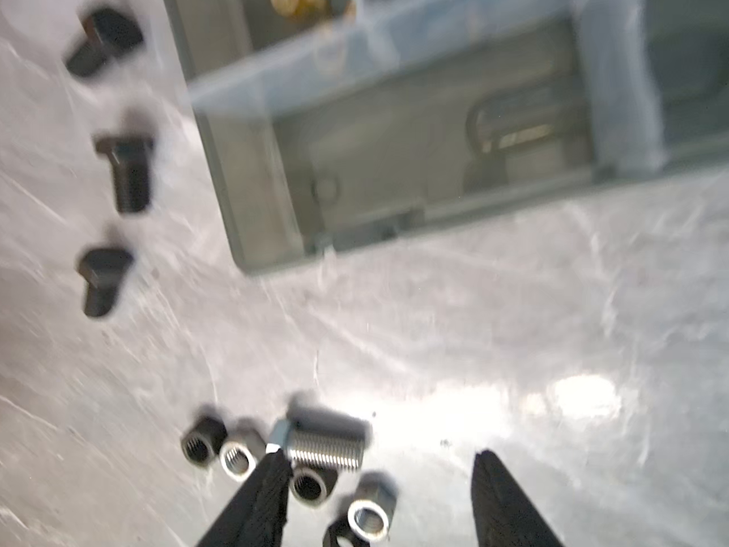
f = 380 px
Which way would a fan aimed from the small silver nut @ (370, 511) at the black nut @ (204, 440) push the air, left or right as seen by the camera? left
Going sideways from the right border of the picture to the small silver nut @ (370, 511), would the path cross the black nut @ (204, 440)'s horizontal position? no
